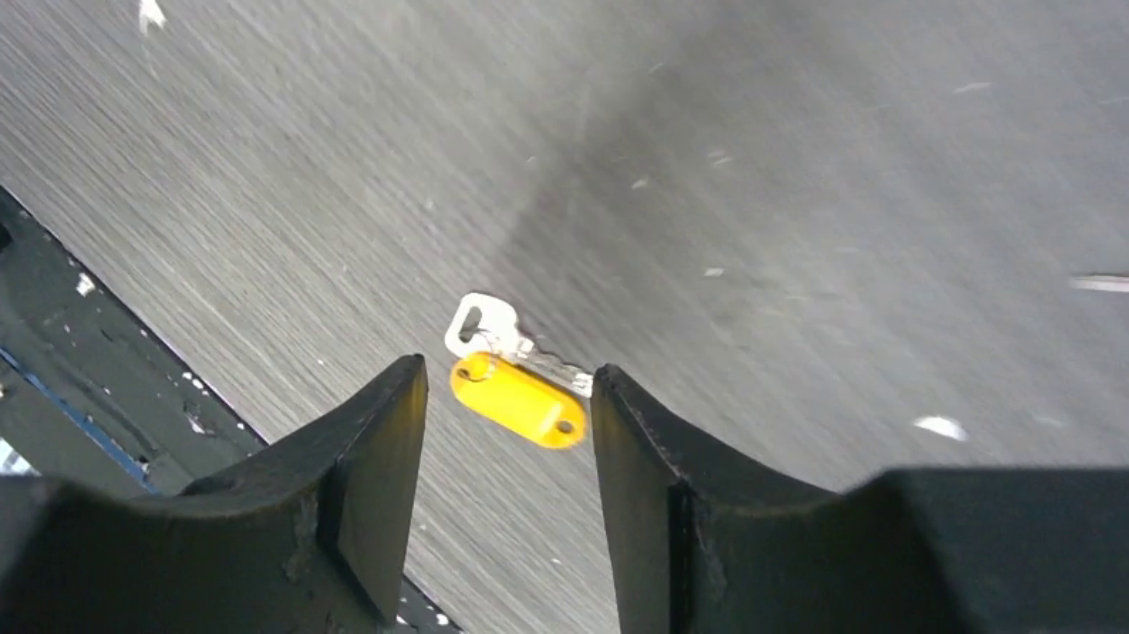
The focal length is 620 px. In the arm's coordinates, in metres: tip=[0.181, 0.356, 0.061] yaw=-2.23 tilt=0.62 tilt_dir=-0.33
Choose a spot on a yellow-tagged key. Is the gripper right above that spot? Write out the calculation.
Yellow-tagged key: pixel (498, 391)
Where the gripper would land: (546, 310)
Error right in the image: about -0.015 m
Error up in the image: about -0.028 m
Image right, in the arm's axes = (cos(yaw), sin(yaw)) = (cos(-2.23), sin(-2.23)) = (-0.612, -0.790)
Image up, in the arm's axes = (-sin(yaw), cos(yaw)) = (0.790, -0.612)
Move = error right * image right + error up * image up = -0.015 * (-0.612, -0.790) + (-0.028) * (0.790, -0.612) = (-0.013, 0.029) m
Goal = tip + move = (0.181, 0.356) + (-0.013, 0.029) = (0.168, 0.385) m
Distance to move = sqrt((-0.013)^2 + 0.029^2) = 0.032 m
Lined up (within 0.02 m)? 0.032 >= 0.02, so no
